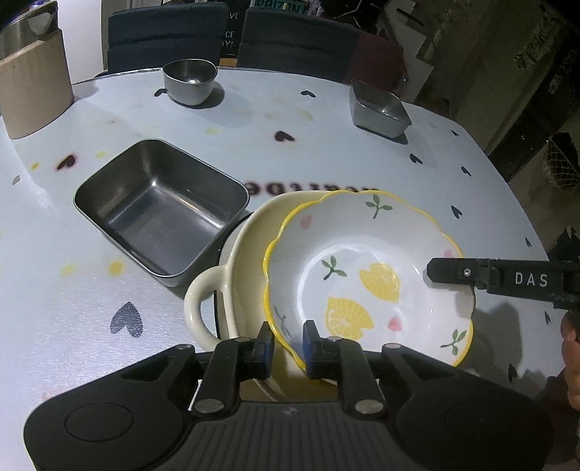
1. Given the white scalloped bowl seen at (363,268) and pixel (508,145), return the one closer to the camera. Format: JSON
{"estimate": "white scalloped bowl seen at (363,268)"}
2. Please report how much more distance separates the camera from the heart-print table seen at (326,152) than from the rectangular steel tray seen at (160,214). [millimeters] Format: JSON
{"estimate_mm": 104}
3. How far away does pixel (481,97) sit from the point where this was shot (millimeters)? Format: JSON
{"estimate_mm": 1712}
